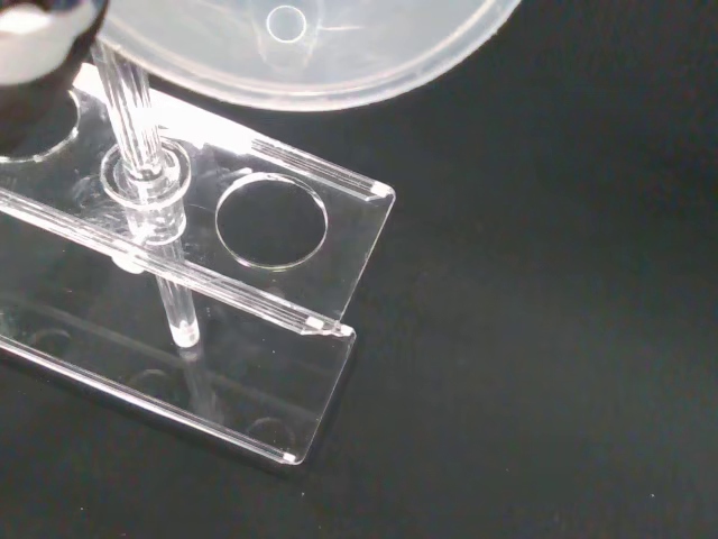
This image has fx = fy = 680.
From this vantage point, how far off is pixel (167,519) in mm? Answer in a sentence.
It's 388mm away.
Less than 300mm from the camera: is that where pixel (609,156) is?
no
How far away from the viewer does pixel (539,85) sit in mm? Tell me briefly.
591mm, roughly.
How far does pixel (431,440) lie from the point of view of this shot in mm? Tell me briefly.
428mm or so.
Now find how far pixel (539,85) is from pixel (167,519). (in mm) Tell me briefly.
approx 445mm
